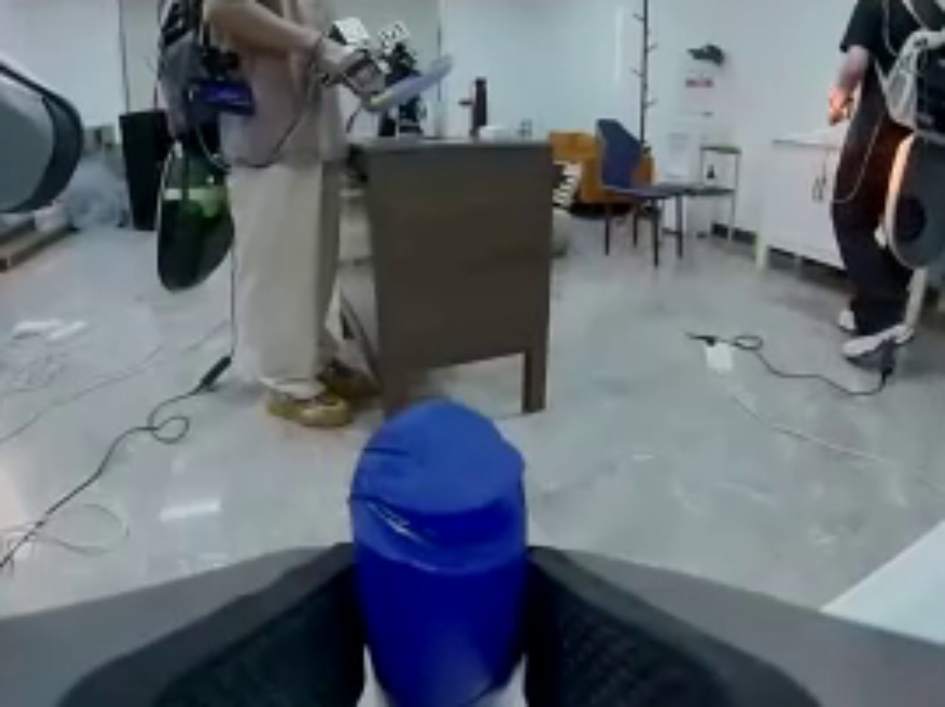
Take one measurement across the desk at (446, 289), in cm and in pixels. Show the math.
Physical span ≈ 56.9 cm
Opposite edges: (444, 370), (450, 143)
Span in pixels = √((450 − 444)² + (370 − 143)²) = 227 px
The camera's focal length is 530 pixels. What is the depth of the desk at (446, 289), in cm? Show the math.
Depth = focal length × physical span / span in pixels = 530 × 56.9 / 227 = 132.9 cm
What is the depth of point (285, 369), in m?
1.471
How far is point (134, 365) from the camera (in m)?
1.773
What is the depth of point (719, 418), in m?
1.413
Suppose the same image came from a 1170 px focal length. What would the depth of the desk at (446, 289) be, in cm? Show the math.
Depth = focal length × physical span / span in pixels = 1170 × 56.9 / 227 = 293.3 cm
